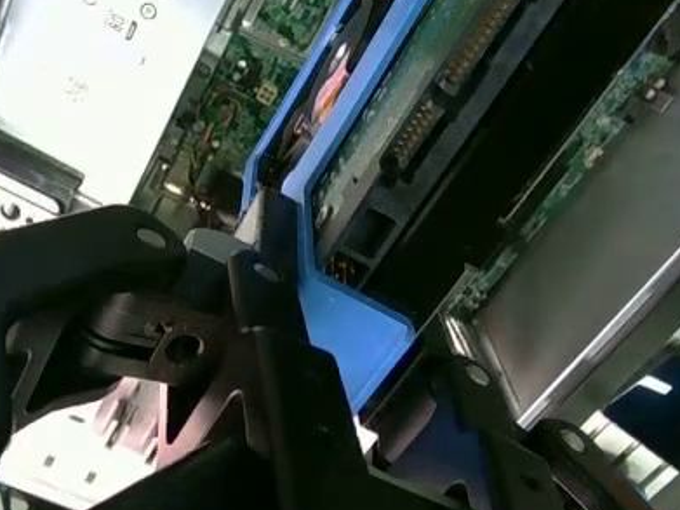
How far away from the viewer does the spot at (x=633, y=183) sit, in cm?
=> About 42.0 centimeters from the camera.
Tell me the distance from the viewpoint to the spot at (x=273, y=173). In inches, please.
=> Somewhere near 8.2 inches.
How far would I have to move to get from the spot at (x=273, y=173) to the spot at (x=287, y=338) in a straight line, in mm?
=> I get 119 millimeters.
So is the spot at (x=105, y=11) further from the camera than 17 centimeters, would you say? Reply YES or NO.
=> YES
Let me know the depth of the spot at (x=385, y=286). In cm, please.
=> Depth: 13.9 centimeters.
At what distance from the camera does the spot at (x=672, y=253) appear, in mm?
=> Roughly 336 millimeters from the viewpoint.
